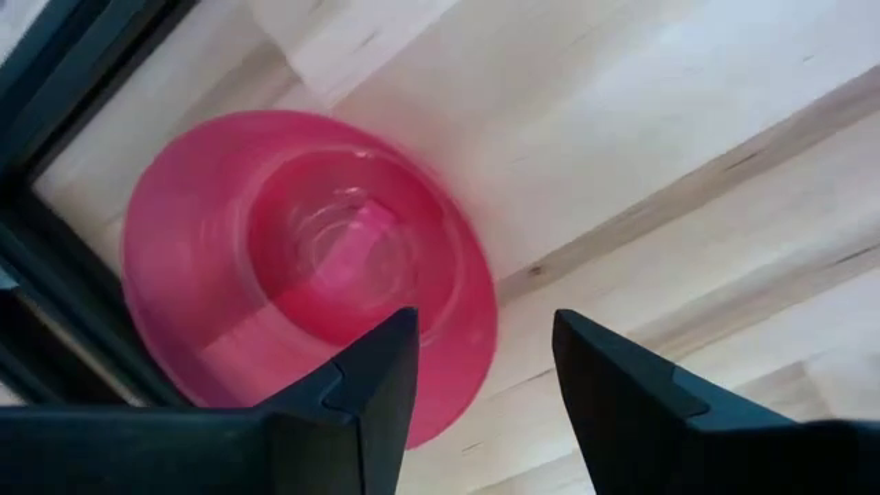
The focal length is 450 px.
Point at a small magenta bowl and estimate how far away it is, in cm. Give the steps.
Pixel: (304, 261)
Edges: (122, 230), (496, 310)
Size in the image = sqrt((496 - 122)^2 + (310 - 230)^2) = 382 px
True size ≈ 14.3 cm
Distance from the camera = focal length * true size / size in the image = 450 * 14.3 / 382 = 16.8 cm
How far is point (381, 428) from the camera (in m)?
0.067
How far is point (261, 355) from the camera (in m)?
0.188
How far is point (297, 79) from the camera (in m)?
0.156
